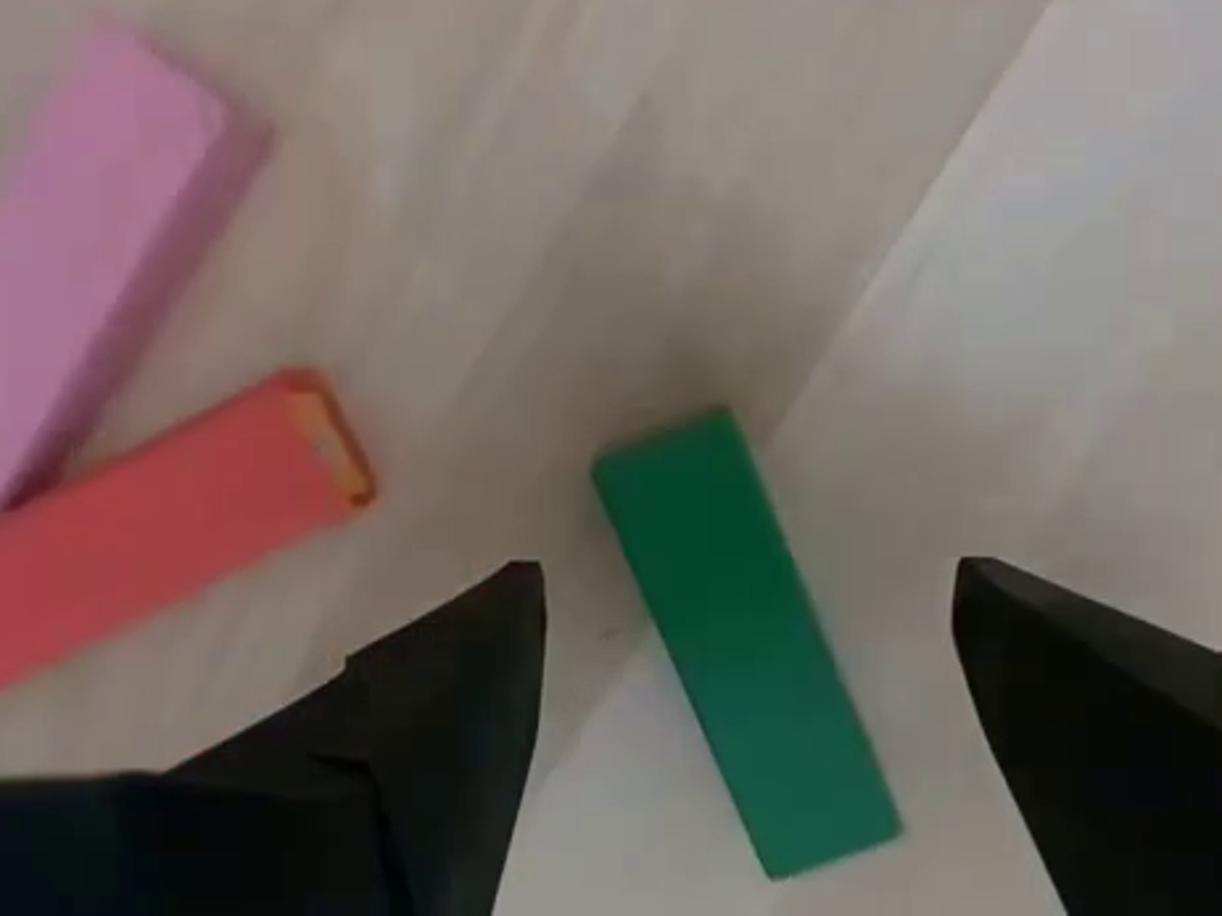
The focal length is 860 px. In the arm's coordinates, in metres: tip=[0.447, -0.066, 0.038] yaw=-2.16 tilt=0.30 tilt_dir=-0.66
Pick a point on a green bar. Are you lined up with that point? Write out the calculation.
Green bar: pixel (742, 637)
Going straight down, the gripper lands at: (725, 547)
Error right in the image ≈ 0.003 m
Error up in the image ≈ -0.015 m
Image right, in the arm's axes = (cos(yaw), sin(yaw)) = (cos(-2.16), sin(-2.16)) = (-0.556, -0.831)
Image up, in the arm's axes = (-sin(yaw), cos(yaw)) = (0.831, -0.556)
Move = error right · image right + error up · image up = 0.003 · (-0.556, -0.831) + (-0.015) · (0.831, -0.556) = (-0.014, 0.006) m
Target = tip + move = (0.447, -0.066) + (-0.014, 0.006) = (0.433, -0.060) m
Length of the move = √((-0.014)² + 0.006²) = 0.015 m
Lined up (within 0.02 m)? 0.015 < 0.02, so yes
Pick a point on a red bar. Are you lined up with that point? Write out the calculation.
Red bar: pixel (114, 537)
Going straight down, the gripper lands at: (725, 547)
Error right in the image ≈ -0.095 m
Error up in the image ≈ 0.002 m
Image right, in the arm's axes = (cos(yaw), sin(yaw)) = (cos(-2.16), sin(-2.16)) = (-0.556, -0.831)
Image up, in the arm's axes = (-sin(yaw), cos(yaw)) = (0.831, -0.556)
Move = error right · image right + error up · image up = -0.095 · (-0.556, -0.831) + 0.002 · (0.831, -0.556) = (0.054, 0.078) m
Target = tip + move = (0.447, -0.066) + (0.054, 0.078) = (0.501, 0.012) m
Length of the move = √(0.054² + 0.078²) = 0.095 m
Lined up (within 0.02 m)? 0.095 ≥ 0.02, so no
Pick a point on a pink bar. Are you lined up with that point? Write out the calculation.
Pink bar: pixel (51, 265)
Going straight down, the gripper lands at: (725, 547)
Error right in the image ≈ -0.108 m
Error up in the image ≈ 0.045 m
Image right, in the arm's axes = (cos(yaw), sin(yaw)) = (cos(-2.16), sin(-2.16)) = (-0.556, -0.831)
Image up, in the arm's axes = (-sin(yaw), cos(yaw)) = (0.831, -0.556)
Move = error right · image right + error up · image up = -0.108 · (-0.556, -0.831) + 0.045 · (0.831, -0.556) = (0.097, 0.065) m
Target = tip + move = (0.447, -0.066) + (0.097, 0.065) = (0.544, -0.001) m
Length of the move = √(0.097² + 0.065²) = 0.117 m
Lined up (within 0.02 m)? 0.117 ≥ 0.02, so no
